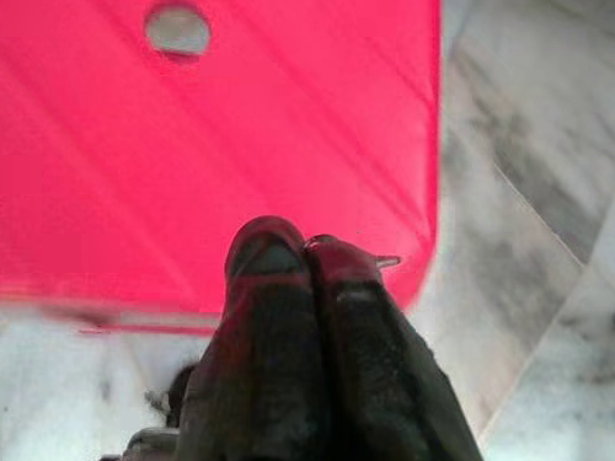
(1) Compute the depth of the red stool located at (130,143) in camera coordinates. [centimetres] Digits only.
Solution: 24
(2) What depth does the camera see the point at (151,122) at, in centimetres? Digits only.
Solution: 24
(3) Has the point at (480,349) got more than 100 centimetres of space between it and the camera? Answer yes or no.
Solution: no
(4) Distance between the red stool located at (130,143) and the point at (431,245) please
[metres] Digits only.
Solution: 0.16
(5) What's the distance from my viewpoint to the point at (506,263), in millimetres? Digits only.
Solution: 721
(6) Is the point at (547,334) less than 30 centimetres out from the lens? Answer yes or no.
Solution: no
